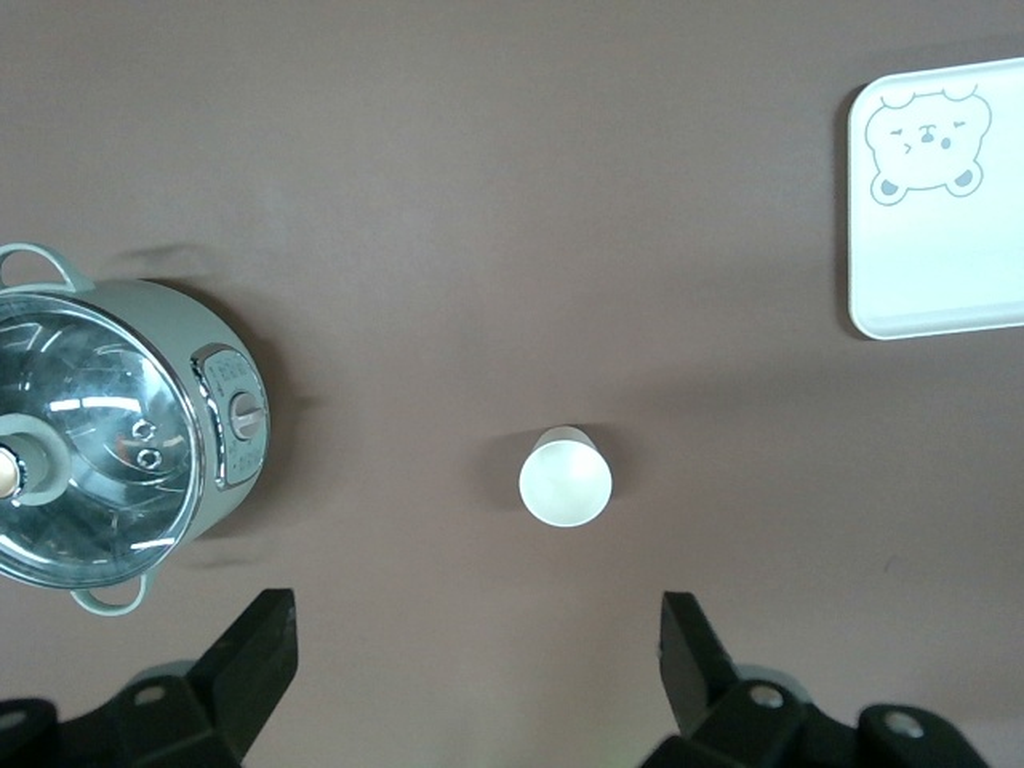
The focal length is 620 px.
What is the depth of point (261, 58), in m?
0.54
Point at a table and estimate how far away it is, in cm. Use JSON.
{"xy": [482, 192], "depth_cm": 55.5}
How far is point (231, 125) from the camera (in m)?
0.55
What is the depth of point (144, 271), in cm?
58.3
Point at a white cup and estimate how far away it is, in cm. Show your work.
Pixel: (564, 479)
Opposite edges: (533, 448), (599, 514)
Apparent size = sqrt((599 - 533)^2 + (514 - 448)^2) = 93 px
Real size ≈ 7.8 cm
Depth = focal length * real size / apparent size = 620 * 7.8 / 93 = 52.0 cm
